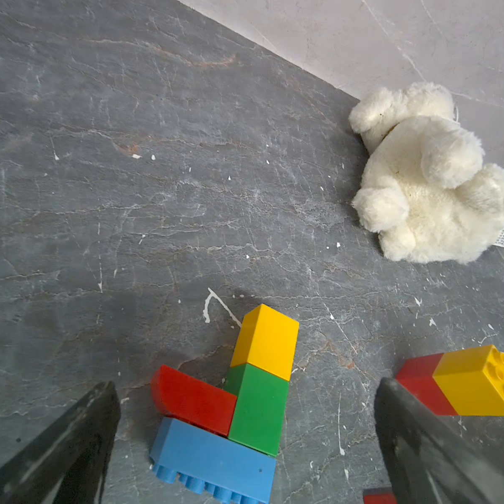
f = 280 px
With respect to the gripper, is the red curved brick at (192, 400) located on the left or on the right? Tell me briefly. The red curved brick at (192, 400)? left.
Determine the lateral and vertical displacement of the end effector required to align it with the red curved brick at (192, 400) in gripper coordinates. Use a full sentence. It's 29 millimetres to the left and 54 millimetres down in the gripper's frame.
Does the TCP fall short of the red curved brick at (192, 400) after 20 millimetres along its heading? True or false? true
